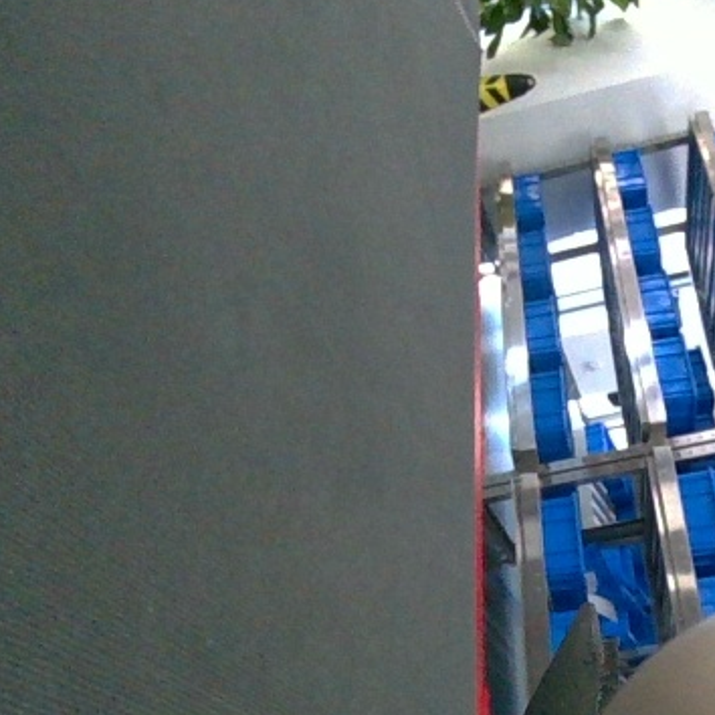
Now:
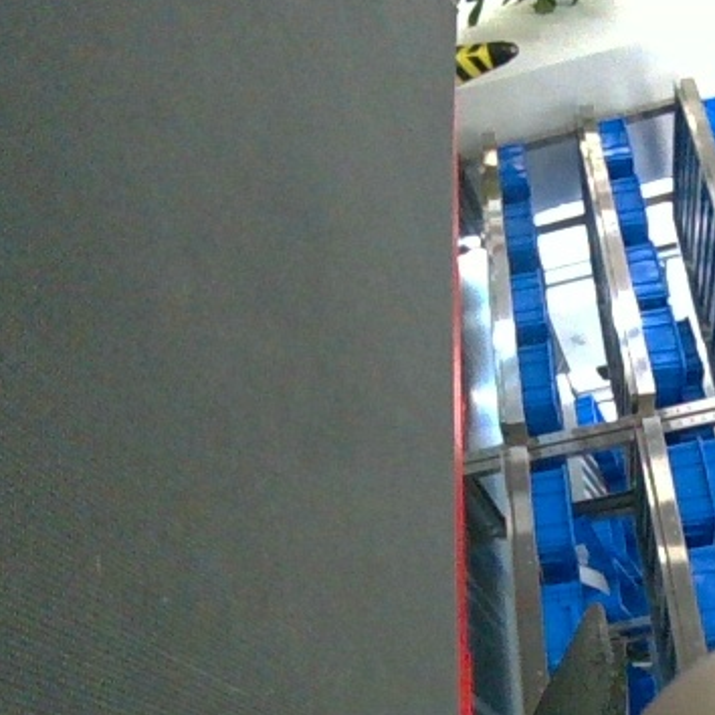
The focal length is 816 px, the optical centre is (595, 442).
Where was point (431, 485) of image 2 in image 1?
[452, 517]
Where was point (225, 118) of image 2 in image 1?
[265, 157]
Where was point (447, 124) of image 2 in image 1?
[470, 153]
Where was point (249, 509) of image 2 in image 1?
[281, 544]
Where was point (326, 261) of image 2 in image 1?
[356, 295]
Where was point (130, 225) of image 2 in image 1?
[176, 264]
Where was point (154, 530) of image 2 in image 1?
[193, 565]
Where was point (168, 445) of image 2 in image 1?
[207, 481]
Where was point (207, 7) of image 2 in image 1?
[250, 50]
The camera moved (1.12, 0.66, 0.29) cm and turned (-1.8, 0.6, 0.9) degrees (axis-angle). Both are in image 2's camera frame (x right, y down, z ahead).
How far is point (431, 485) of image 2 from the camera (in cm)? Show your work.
Match in image 1: (452, 517)
Lens distortion: small
Without the rotation = (452, 517) rotated by (1.8, -0.6, -0.9) degrees = (445, 494)
Parallax in x = 445 - 431 = 14 px
Pixels from centre = 445 - 595 = -150 px
Depth = (focal length * move right - pixels from centre * move ahead) / parallax = (816 * 1.12 - (-150) * 0.29) / 14 = (913.92 - (-43.5)) / 14 = 957.42 / 14 = 68.4 cm
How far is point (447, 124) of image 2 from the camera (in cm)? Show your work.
Match in image 1: (470, 153)
Lens distortion: small
Without the rotation = (470, 153) rotated by (1.8, -0.6, -0.9) degrees = (455, 125)
Parallax in x = 455 - 447 = 8 px, too small to triangulate
Estimated depth ≈ 102.2 cm
